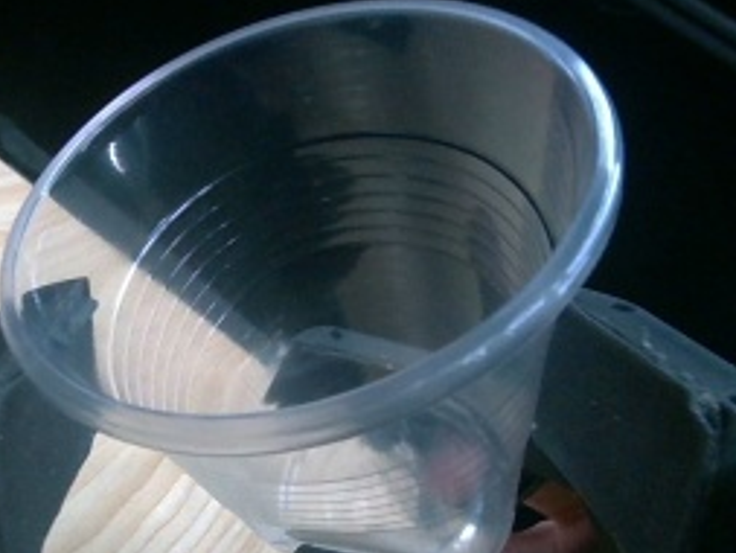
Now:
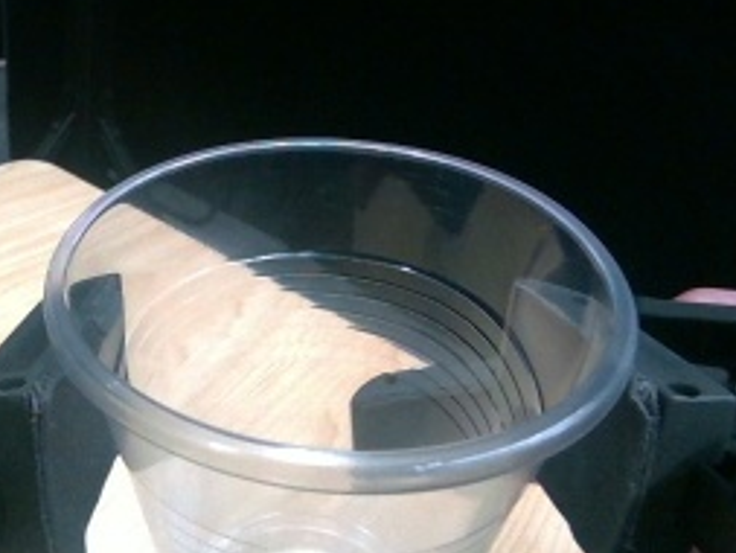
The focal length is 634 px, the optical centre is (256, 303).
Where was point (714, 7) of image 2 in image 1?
hidden
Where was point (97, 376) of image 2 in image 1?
[52, 384]
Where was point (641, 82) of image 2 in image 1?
hidden
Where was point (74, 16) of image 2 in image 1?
out of view
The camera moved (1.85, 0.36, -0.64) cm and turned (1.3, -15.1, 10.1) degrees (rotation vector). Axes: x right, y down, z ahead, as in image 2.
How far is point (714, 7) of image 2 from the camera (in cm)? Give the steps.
Match in image 1: hidden, so can't triangulate
Depth by eye ≈ 69.8 cm
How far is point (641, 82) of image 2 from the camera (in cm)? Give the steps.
Match in image 1: hidden, so can't triangulate
Depth by eye ≈ 76.6 cm
